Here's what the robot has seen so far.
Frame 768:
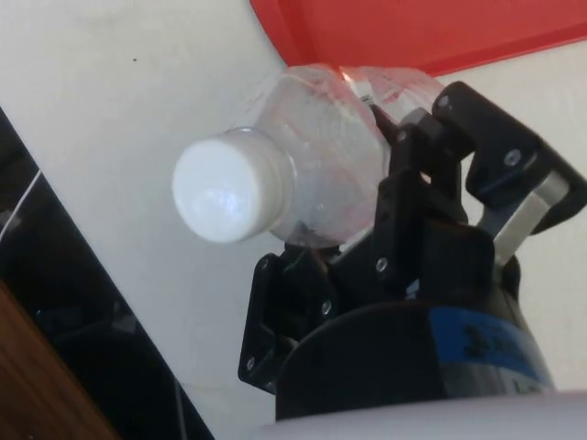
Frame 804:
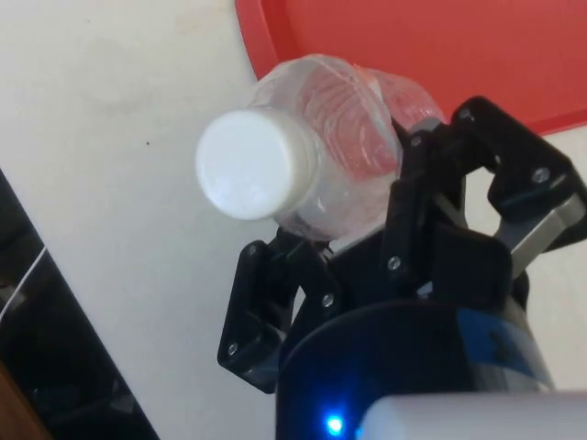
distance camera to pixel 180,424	69.7 centimetres
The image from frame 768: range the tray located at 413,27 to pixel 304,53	9.3 centimetres
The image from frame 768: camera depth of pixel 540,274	58.5 centimetres
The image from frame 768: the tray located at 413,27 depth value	46.6 centimetres
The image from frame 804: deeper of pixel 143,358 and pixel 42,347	Pixel 42,347
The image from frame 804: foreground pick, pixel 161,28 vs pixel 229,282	Pixel 161,28
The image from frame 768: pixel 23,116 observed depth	57.4 centimetres
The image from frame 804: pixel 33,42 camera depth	50.1 centimetres
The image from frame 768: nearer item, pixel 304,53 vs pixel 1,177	Pixel 304,53
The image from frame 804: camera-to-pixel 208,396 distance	66.8 centimetres
